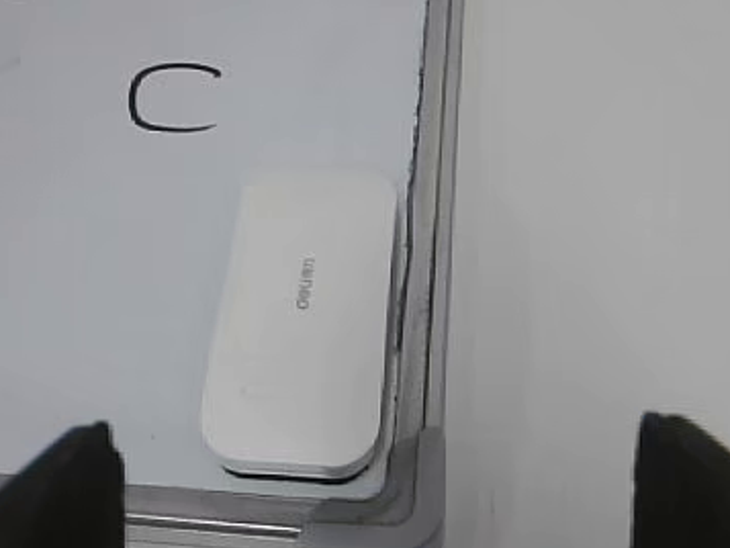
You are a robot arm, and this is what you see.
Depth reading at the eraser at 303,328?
36 cm
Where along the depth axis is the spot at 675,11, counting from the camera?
51 cm
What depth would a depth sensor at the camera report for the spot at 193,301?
39 cm
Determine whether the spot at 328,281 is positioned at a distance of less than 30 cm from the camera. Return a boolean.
false
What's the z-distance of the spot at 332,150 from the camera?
44 cm
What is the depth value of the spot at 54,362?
38 cm
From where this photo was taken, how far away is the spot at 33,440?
36 cm
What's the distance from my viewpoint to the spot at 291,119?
45 cm
